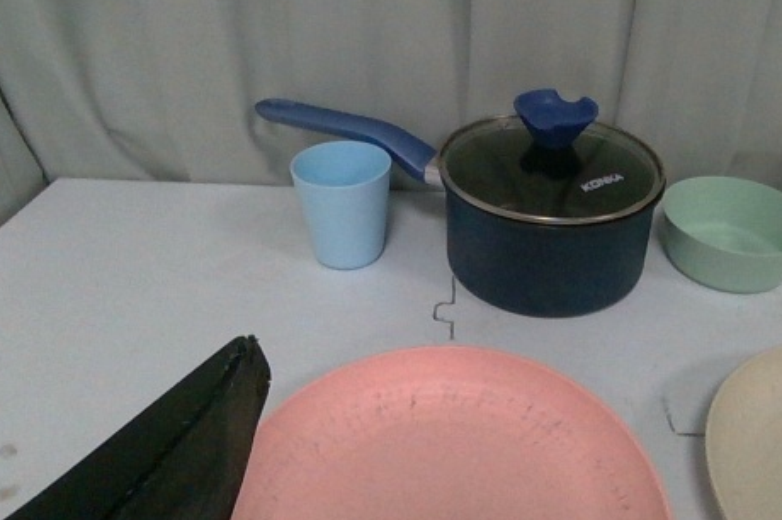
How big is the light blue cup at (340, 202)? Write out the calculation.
True span ≈ 10.3 cm
Edges: (340, 141), (340, 267)
Apparent span = 267 - 141 = 126 px
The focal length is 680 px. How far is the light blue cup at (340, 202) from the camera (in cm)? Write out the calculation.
Distance from the camera = focal length · true span / apparent span = 680 · 10.3 / 126 = 55.6 cm
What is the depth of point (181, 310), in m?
0.507
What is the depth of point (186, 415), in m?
0.080
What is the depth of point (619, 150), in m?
0.527
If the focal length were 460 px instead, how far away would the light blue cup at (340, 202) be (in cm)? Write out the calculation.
Distance from the camera = focal length · true span / apparent span = 460 · 10.3 / 126 = 37.6 cm
